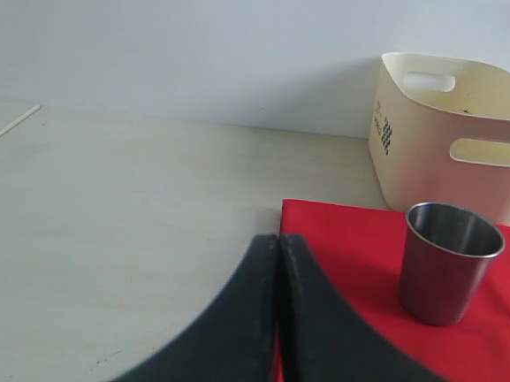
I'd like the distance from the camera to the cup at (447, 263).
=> The camera is 32.6 centimeters from the cup at (447, 263).
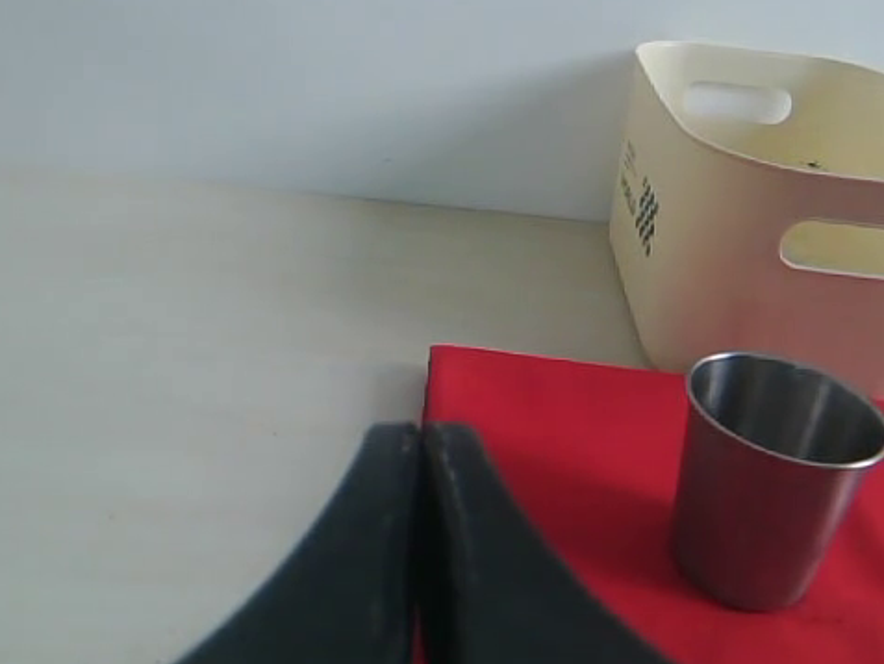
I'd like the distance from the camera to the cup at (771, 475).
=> The camera is 32.9 centimeters from the cup at (771, 475).
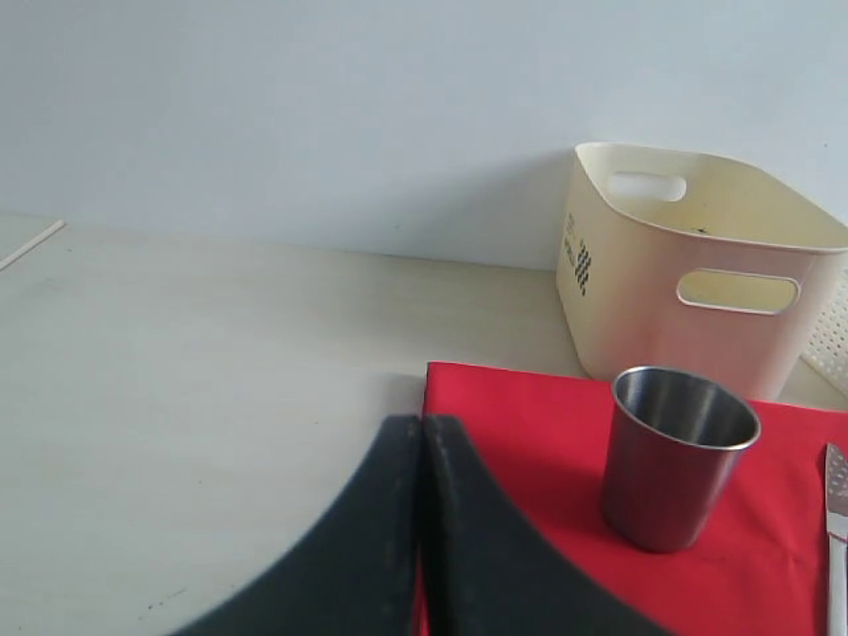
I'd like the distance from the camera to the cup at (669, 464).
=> The camera is 33.0 centimeters from the cup at (669, 464).
